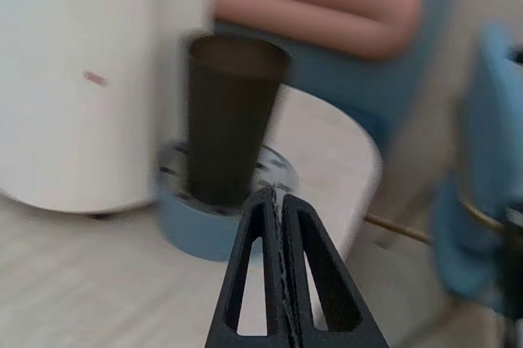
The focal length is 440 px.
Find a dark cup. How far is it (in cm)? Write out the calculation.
Position in the image: (220, 159)
Edges: (236, 207), (240, 37)
Size in the image = √((240 - 236)² + (207 - 37)²) = 170 px
Real size ≈ 13.0 cm
Depth = focal length × real size / size in the image = 440 × 13.0 / 170 = 33.6 cm
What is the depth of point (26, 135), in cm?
33.0
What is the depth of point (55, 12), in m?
0.27
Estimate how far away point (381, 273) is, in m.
1.49
